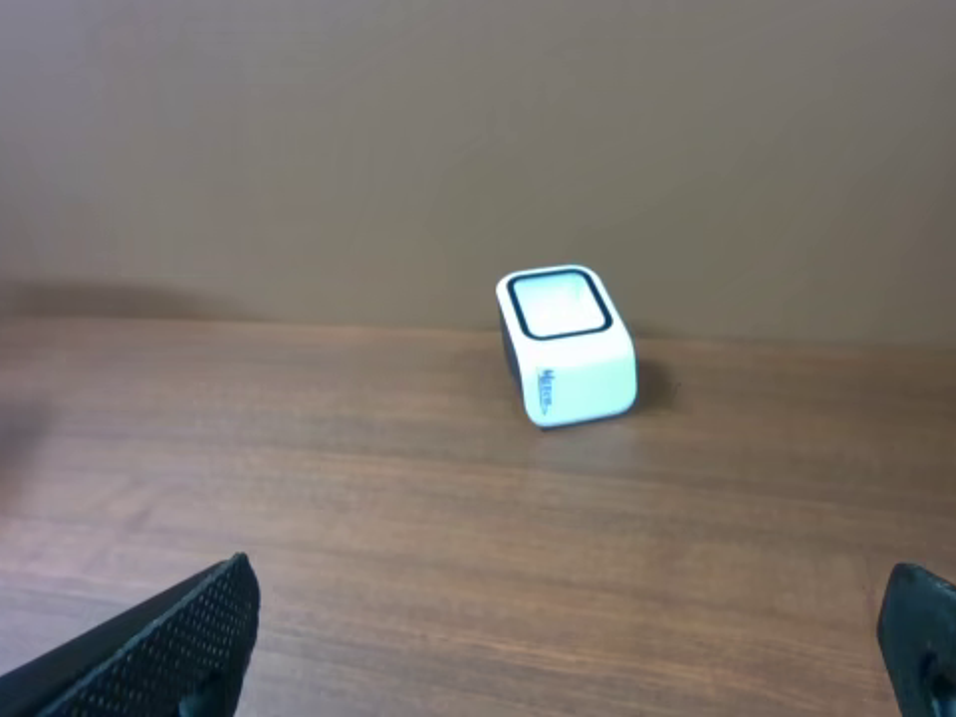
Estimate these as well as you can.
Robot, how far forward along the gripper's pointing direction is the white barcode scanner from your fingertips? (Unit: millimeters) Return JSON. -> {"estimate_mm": 375}
